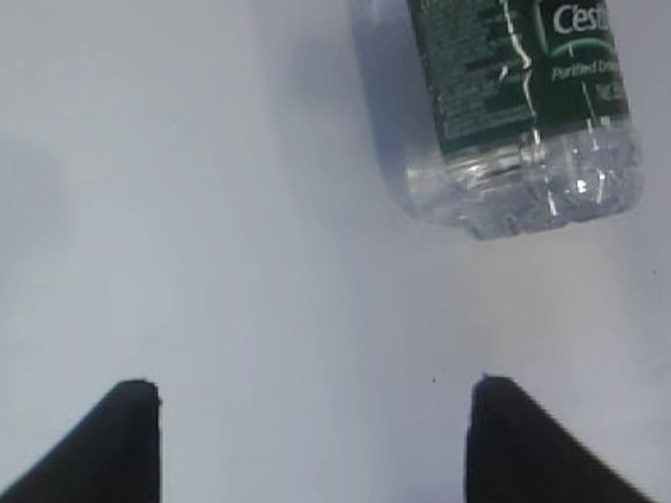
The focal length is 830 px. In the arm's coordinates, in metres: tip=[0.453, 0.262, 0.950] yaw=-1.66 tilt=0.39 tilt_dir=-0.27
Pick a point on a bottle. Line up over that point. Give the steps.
Bottle: at (541, 153)
Where the gripper would land: (270, 316)
Error right in the picture ≈ 0.077 m
Error up in the picture ≈ 0.053 m
Picture right, in the arm's axes = (cos(yaw), sin(yaw)) = (cos(-1.66), sin(-1.66)) = (-0.089, -0.996)
Picture up, in the arm's axes = (-sin(yaw), cos(yaw)) = (0.996, -0.089)
Move = error right × picture right + error up × picture up = 0.077 × (-0.089, -0.996) + 0.053 × (0.996, -0.089) = (0.046, -0.081) m
Target = tip + move = (0.453, 0.262) + (0.046, -0.081) = (0.499, 0.181) m
Distance to move = √(0.046² + (-0.081)²) = 0.093 m
Lined up before moving (within 0.02 m)? 0.093 ≥ 0.02, so no
